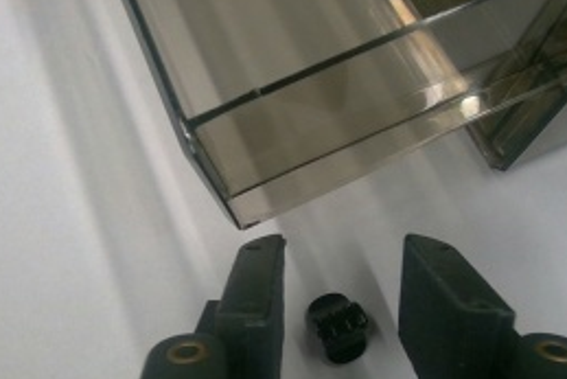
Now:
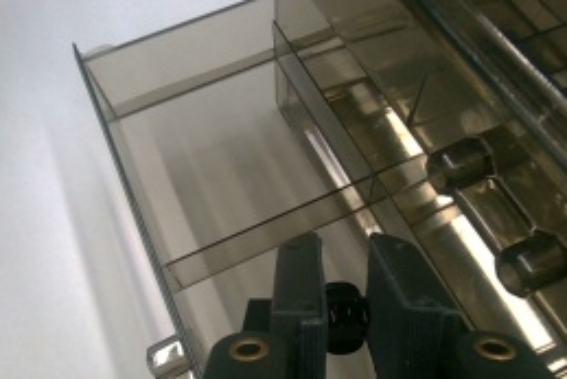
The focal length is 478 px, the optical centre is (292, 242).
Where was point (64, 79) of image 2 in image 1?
out of view
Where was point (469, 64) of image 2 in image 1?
moved
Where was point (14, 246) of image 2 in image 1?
out of view
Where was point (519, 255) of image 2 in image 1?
moved
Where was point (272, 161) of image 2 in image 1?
out of view
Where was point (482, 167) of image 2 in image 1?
moved
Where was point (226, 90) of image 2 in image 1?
out of view
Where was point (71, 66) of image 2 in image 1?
out of view
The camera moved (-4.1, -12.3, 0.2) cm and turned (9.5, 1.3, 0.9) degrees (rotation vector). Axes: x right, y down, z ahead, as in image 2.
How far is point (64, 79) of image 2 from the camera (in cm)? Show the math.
Match in image 1: out of view, so can't triangulate
Estimated depth ≈ 22.6 cm
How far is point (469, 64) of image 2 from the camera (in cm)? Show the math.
Match in image 1: it moved, so can't triangulate
Estimated depth ≈ 9.5 cm
